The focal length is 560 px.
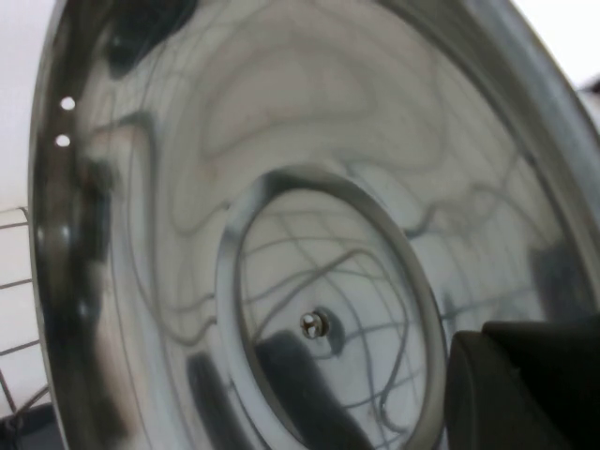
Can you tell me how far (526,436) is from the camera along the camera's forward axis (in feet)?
0.243

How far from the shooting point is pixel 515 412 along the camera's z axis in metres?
0.080

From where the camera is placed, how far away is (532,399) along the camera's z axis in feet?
0.275

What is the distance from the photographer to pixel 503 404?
0.082 m

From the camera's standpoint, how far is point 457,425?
0.102 m

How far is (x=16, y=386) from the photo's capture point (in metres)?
0.345

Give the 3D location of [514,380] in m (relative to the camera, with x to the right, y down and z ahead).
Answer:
(0.034, 0.023, 0.090)

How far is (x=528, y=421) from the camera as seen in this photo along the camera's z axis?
0.255 feet

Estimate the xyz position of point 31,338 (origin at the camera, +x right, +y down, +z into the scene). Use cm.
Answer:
(-17.0, 6.9, 36.7)

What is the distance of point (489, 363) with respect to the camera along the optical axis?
0.312 feet

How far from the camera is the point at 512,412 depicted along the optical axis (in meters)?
0.080
